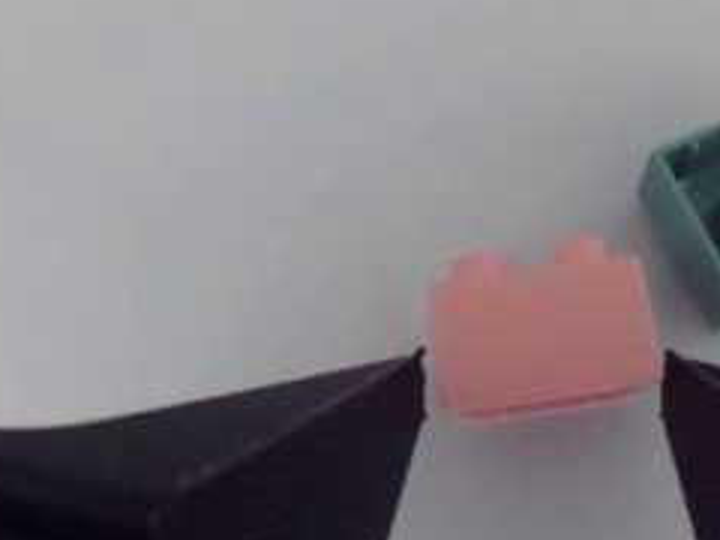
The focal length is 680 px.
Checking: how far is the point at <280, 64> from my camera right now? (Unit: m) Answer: ~0.15 meters
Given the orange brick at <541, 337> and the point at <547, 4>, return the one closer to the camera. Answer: The orange brick at <541, 337>
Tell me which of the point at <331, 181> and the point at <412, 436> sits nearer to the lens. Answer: The point at <412, 436>
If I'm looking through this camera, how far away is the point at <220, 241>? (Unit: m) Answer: ~0.14 meters
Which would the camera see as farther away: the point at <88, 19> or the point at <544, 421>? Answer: The point at <88, 19>
